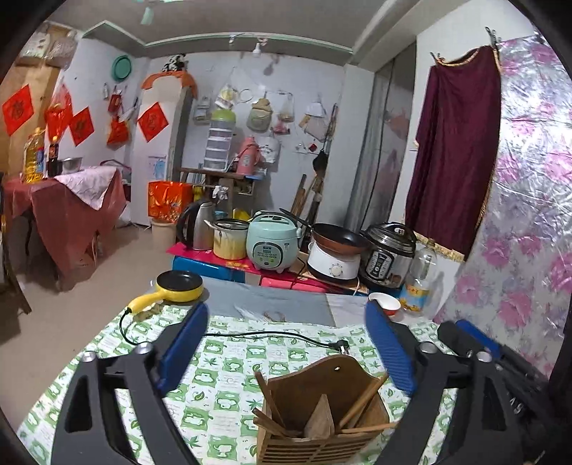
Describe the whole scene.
A black gripper with blue pads is held over a table covered in a green and white cloth, with a brown container of wooden pieces and a yellow pan on it. Behind are several cooking appliances, and many items hang on the pale wall. Red diamond-shaped decorations are on the left, and dark red and floral curtains hang on the right.
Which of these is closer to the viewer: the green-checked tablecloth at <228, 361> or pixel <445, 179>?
green-checked tablecloth at <228, 361>
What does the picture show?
A gripper reaches over a table with a green and white patterned cloth in a cluttered home kitchen area.
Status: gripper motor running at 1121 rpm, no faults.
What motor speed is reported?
1121 rpm
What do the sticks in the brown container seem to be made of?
Wood
